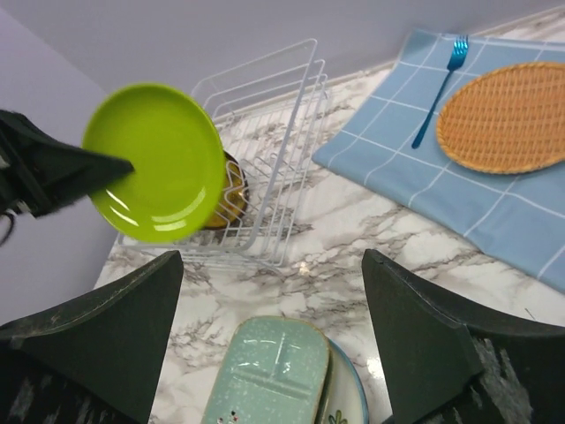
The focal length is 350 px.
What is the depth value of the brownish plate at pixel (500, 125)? 44.3 centimetres from the camera.
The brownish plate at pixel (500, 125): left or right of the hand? My answer: right.
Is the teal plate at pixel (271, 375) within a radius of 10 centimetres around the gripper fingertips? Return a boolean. False
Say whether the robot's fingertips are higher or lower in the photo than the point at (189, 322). The robot's fingertips are higher in the photo.
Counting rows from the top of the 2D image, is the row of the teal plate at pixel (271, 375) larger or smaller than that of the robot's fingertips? The row number is larger for the teal plate at pixel (271, 375).
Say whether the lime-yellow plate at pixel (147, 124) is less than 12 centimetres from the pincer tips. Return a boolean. False
